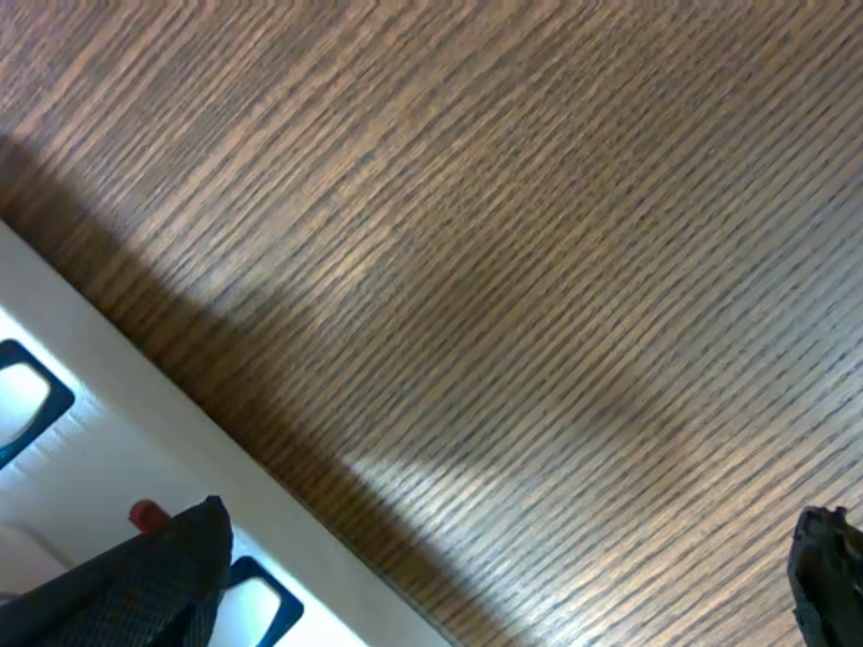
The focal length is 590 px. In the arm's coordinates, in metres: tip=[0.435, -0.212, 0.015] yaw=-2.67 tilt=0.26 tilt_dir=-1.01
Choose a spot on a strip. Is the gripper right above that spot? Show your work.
Strip: at (51, 448)
Going straight down, the gripper lands at: (514, 476)
Error right in the image ≈ -0.078 m
Error up in the image ≈ 0.013 m
Image right, in the arm's axes = (cos(yaw), sin(yaw)) = (cos(-2.67), sin(-2.67)) = (-0.891, -0.454)
Image up, in the arm's axes = (-sin(yaw), cos(yaw)) = (0.454, -0.891)
Move = error right × image right + error up × image up = -0.078 × (-0.891, -0.454) + 0.013 × (0.454, -0.891) = (0.075, 0.024) m
Target = tip + move = (0.435, -0.212) + (0.075, 0.024) = (0.510, -0.188) m
Distance to move = √(0.075² + 0.024²) = 0.079 m
Lined up (within 0.02 m)? 0.079 ≥ 0.02, so no
